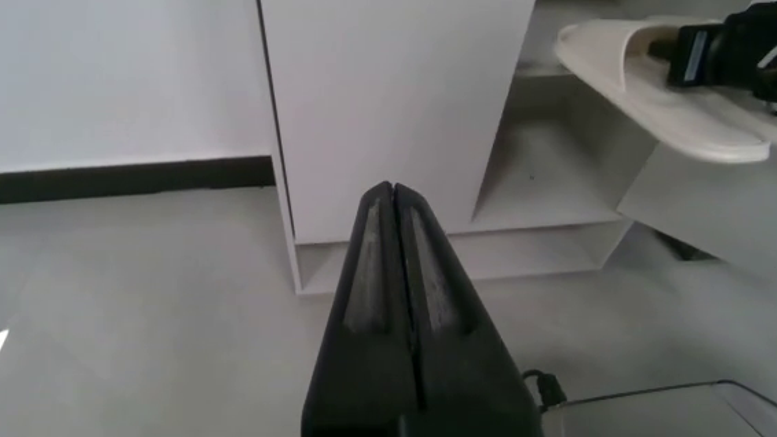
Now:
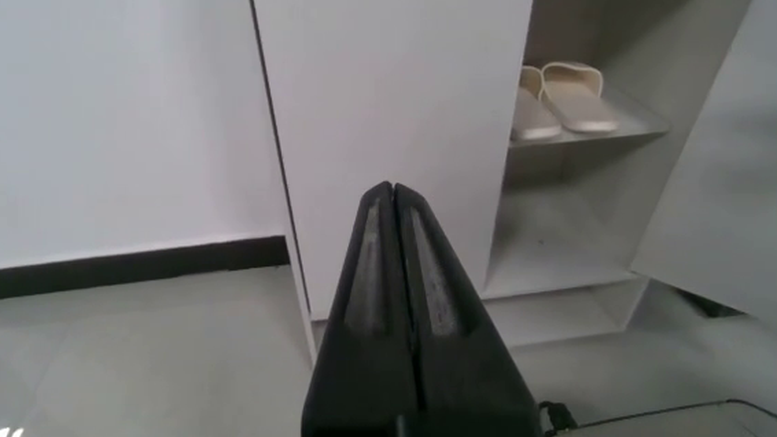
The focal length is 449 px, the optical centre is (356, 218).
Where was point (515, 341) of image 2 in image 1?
[495, 274]
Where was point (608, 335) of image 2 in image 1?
[586, 273]
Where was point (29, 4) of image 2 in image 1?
out of view
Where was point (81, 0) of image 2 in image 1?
out of view
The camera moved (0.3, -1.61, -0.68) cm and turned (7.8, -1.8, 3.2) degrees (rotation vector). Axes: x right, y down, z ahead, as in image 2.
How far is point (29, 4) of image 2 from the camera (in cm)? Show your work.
In image 1: out of view, so can't triangulate
Depth ≈ 41.4 cm
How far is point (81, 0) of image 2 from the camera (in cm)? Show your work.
In image 1: out of view, so can't triangulate
Depth ≈ 41.7 cm
